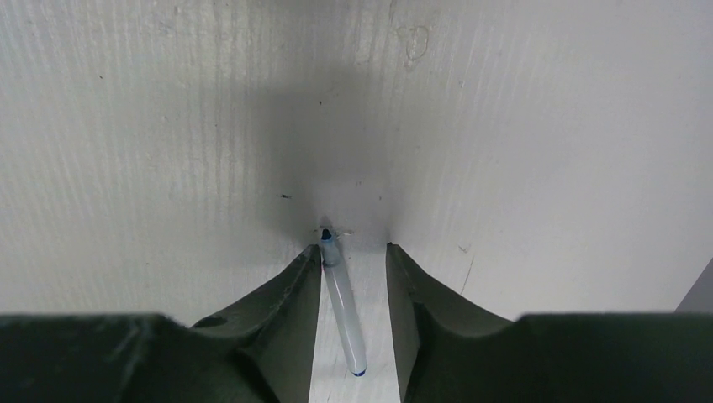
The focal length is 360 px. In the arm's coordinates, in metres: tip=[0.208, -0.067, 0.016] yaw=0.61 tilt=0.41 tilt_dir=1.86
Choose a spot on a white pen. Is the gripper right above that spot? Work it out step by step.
White pen: pixel (333, 260)
Going straight down, the gripper lands at: (352, 240)
Error right in the image ≈ -0.008 m
Error up in the image ≈ -0.009 m
Image right, in the arm's axes = (cos(yaw), sin(yaw)) = (cos(0.61), sin(0.61)) = (0.820, 0.573)
Image up, in the arm's axes = (-sin(yaw), cos(yaw)) = (-0.573, 0.820)
Move = error right × image right + error up × image up = -0.008 × (0.820, 0.573) + (-0.009) × (-0.573, 0.820) = (-0.001, -0.012) m
New position = tip + move = (0.208, -0.067) + (-0.001, -0.012) = (0.207, -0.079) m
Distance to move = √((-0.001)² + (-0.012)²) = 0.012 m
Lined up (within 0.02 m)? 0.012 < 0.02, so yes
